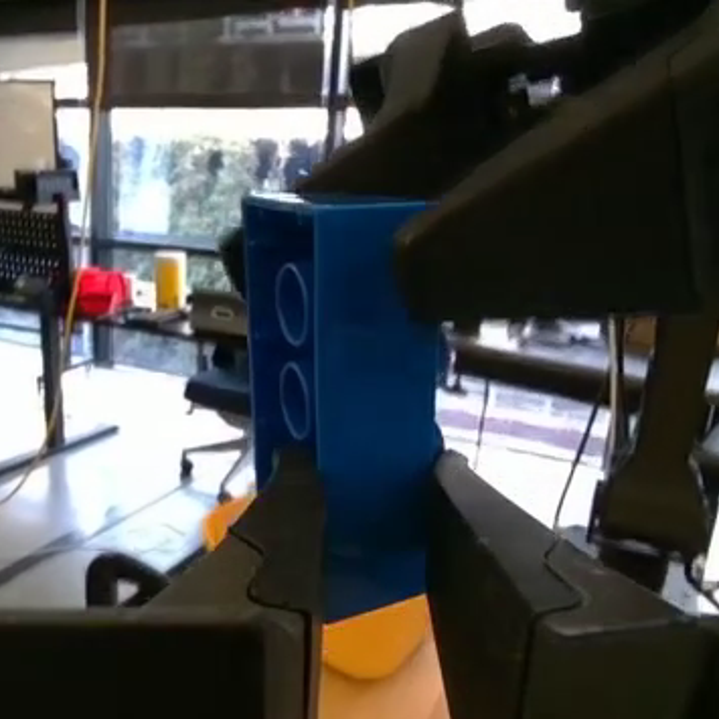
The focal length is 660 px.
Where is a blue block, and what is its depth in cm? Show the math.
Pixel: (341, 351)
Edge pixels: (337, 200), (359, 613)
Apparent size = √((359 − 337)² + (613 − 200)²) = 414 px
Actual size ≈ 6.0 cm
Depth = focal length × actual size / apparent size = 660 × 6.0 / 414 = 9.6 cm
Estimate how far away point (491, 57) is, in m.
0.14
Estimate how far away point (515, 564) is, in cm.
6.8
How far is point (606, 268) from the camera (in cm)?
7.6
